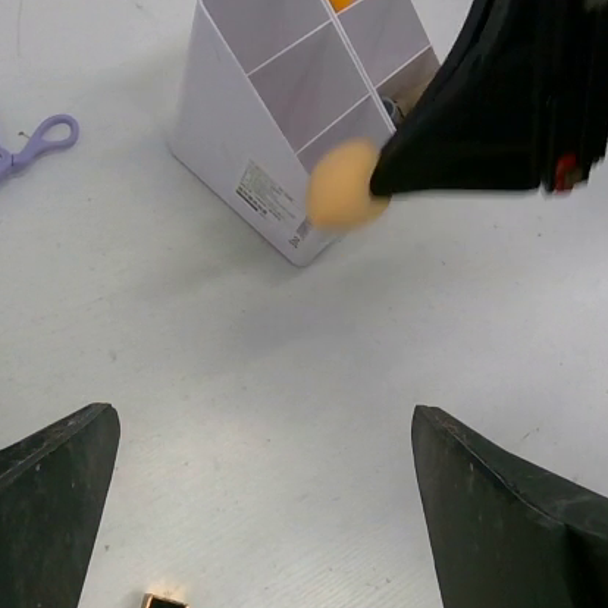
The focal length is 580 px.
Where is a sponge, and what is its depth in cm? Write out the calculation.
Position in the image: (345, 185)
Opposite edges: (334, 149), (352, 229)
Apparent size = sqrt((352 - 334)^2 + (229 - 149)^2) = 82 px
Actual size ≈ 4.1 cm
Distance from the camera = focal length * actual size / apparent size = 580 * 4.1 / 82 = 29.0 cm
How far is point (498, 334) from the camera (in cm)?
49.2
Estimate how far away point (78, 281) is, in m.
0.386
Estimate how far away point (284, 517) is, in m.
0.373
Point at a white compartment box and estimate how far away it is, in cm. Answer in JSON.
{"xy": [259, 131], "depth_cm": 37.0}
